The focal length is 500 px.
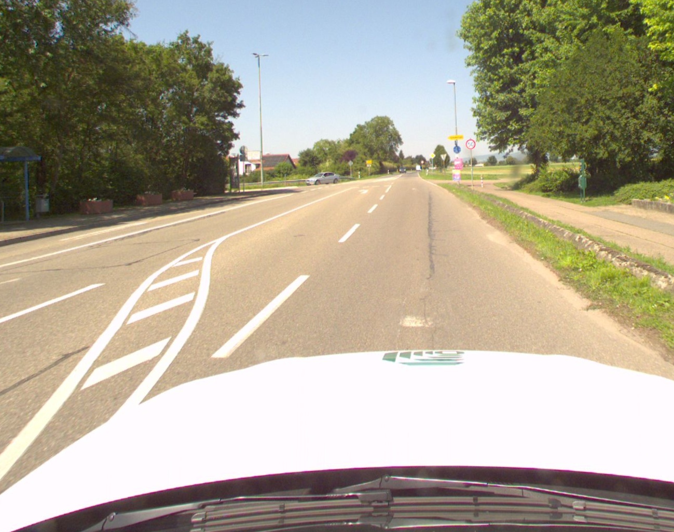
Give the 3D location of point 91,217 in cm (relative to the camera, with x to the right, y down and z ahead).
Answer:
(-937, -204, 2145)

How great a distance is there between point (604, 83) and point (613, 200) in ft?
15.6

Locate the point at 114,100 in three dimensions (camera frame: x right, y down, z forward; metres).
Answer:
(-10.81, -8.16, 25.78)

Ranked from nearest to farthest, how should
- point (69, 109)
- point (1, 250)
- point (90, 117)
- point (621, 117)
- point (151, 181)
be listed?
1. point (1, 250)
2. point (621, 117)
3. point (90, 117)
4. point (69, 109)
5. point (151, 181)

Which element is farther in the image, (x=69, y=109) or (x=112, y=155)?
(x=112, y=155)

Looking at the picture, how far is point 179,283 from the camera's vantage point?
23.9 ft

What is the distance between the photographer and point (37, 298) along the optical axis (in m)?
7.32

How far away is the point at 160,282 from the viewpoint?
7.49 m

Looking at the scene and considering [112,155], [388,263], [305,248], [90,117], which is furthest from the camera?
[112,155]

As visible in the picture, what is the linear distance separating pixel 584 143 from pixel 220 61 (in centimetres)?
2428

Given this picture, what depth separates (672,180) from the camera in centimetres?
1869

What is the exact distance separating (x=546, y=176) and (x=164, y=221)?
19862 millimetres

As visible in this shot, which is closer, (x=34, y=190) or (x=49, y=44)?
(x=49, y=44)

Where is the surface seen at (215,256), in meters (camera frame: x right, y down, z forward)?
(-2.03, -0.21, 9.38)

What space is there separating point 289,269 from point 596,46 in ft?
61.1

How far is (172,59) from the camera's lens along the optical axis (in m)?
32.6

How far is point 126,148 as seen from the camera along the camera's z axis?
29.8m

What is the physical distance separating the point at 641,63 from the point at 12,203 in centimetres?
2725

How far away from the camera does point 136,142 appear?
1248 inches

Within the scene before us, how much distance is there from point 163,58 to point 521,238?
27.9 meters

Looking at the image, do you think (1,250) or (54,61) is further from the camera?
(54,61)

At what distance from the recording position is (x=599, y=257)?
21.5 ft

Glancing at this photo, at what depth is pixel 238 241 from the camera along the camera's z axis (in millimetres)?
11097
